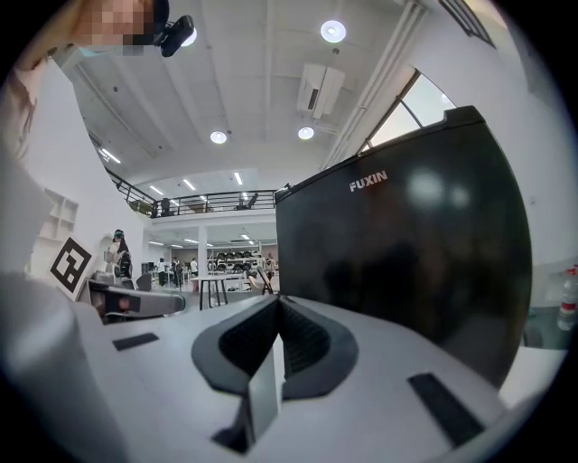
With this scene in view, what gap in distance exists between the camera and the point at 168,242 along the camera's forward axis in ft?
19.069

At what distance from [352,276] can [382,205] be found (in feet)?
0.317

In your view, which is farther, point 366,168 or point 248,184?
point 248,184

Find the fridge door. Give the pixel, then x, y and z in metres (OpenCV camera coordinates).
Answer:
[405, 263], at (0.135, 0.037, 0.115)

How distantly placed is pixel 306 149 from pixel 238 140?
295.8 centimetres

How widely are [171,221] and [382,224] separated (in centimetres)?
573.1

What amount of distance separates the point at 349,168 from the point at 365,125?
4774 mm

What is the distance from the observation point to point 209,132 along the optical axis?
4.478 m

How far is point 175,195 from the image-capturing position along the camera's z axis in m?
7.066

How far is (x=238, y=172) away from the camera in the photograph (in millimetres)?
5964

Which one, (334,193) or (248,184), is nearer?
(334,193)

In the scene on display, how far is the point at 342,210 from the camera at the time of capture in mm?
181

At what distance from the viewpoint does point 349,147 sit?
13.313 feet

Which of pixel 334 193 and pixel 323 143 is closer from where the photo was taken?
pixel 334 193

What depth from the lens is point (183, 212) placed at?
4.879 meters

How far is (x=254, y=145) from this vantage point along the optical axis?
5.227 meters

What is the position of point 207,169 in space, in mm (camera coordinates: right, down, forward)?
(-3134, -2540, 5106)

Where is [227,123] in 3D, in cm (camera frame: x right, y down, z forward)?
(-206.4, -404.6, 423.5)
